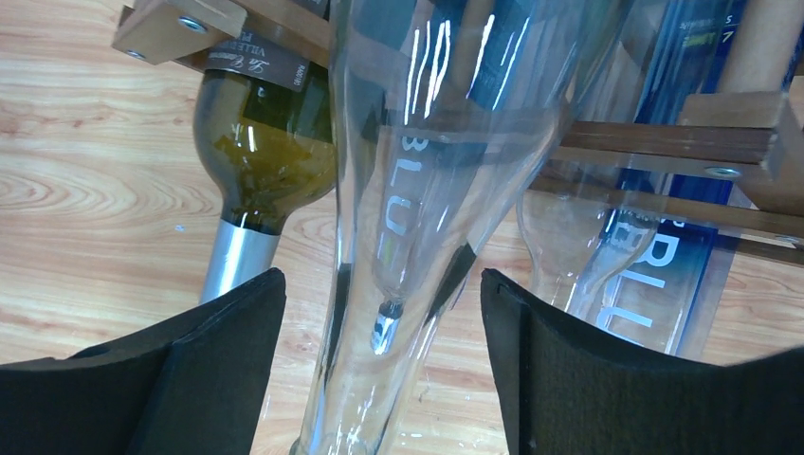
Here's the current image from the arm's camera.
Prompt: What's the approach distance from the fingertips to the bottle seen at [261, 123] (cm)? Leave out the unit.
Response: 5.9

Prompt: My fingers vs the bottle seen at [261, 123]: how far apart, left to right (cm)?
Response: 5.1 to the left

Prompt: Operator check: the wine rack seen at [735, 139] left or right of TCP?
Response: right

